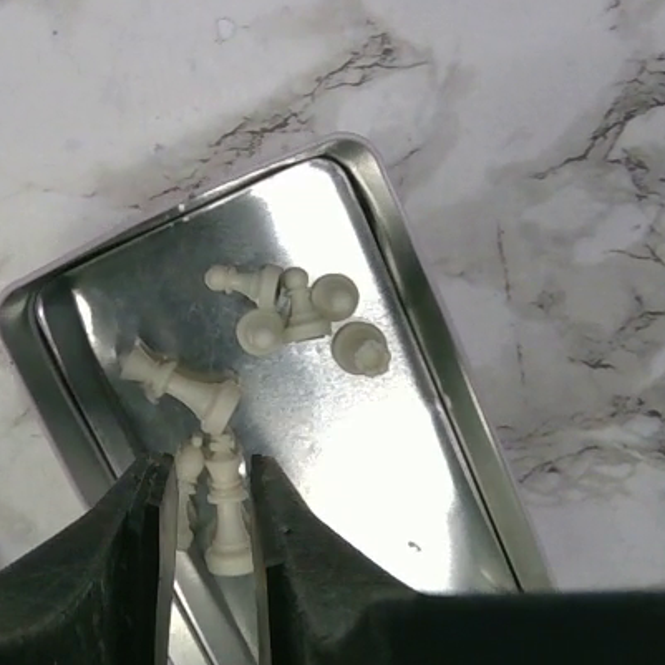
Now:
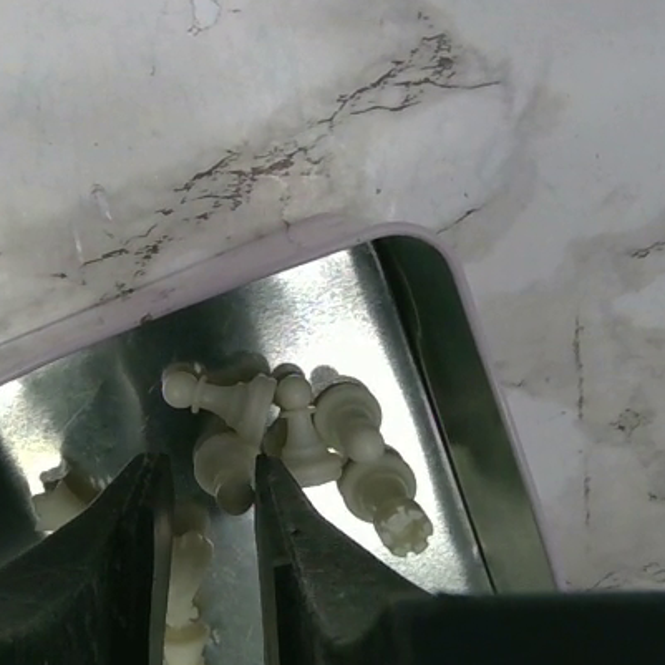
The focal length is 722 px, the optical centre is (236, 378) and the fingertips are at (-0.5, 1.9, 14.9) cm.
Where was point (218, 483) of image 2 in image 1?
[244, 334]
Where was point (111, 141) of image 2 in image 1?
[167, 115]
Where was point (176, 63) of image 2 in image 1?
[208, 62]
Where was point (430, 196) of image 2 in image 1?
[384, 141]
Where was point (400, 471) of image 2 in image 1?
[371, 327]
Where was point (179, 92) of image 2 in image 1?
[211, 80]
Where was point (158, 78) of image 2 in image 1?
[196, 73]
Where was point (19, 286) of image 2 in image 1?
[107, 214]
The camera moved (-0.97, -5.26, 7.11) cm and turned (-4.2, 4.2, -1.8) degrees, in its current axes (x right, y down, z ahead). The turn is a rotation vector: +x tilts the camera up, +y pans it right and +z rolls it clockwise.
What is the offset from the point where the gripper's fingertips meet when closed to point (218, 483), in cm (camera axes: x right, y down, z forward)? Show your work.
In image 1: (244, 334)
Lens distortion: small
With the camera's turn undone = (244, 334) rotated by (4.2, -4.2, 1.8) degrees = (193, 280)
Disparity in y = 280 - 483 = -203 px
Pixels from centre = 280 - 378 = -98 px
Depth = (focal length × move down - pixels from centre × move ahead) / disparity = (722 × (-5.26) - (-98) × 7.11) / (-203) = (-3797.72 - (-696.78)) / (-203) = -3100.94 / (-203) = 15.3 cm
Right of the camera = (x - centre x) × depth / focal length = (218 - 236) × 15.3 / 722 = -0.4 cm
Down from the camera = (y - centre y) × depth / focal length = (483 - 378) × 15.3 / 722 = 2.2 cm
From the fingertips = (right, down, depth) - fingertips = (-0.4, 2.2, 15.3) - (-0.5, 1.9, 14.9) = (0.1, 0.3, 0.4) cm
Between the fingers? yes
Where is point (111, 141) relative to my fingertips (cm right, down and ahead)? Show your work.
In image 1: (167, 115)
Lens distortion: small
With the camera's turn undone = (167, 115) rotated by (4.2, -4.2, 1.8) degrees = (120, 47)
Disparity in y = 47 - 141 = -94 px
Pixels from centre = 47 - 378 = -331 px
Depth = (focal length × move down - pixels from centre × move ahead) / disparity = (722 × (-5.26) - (-331) × 7.11) / (-94) = (-3797.72 - (-2353.41)) / (-94) = -1444.31 / (-94) = 15.4 cm
Right of the camera = (x - centre x) × depth / focal length = (111 - 236) × 15.4 / 722 = -2.7 cm
Down from the camera = (y - centre y) × depth / focal length = (141 - 378) × 15.4 / 722 = -5.1 cm
From the fingertips = (right, down, depth) - fingertips = (-2.7, -5.1, 15.4) - (-0.5, 1.9, 14.9) = (-2.2, -7.0, 0.5) cm
Between the fingers? no
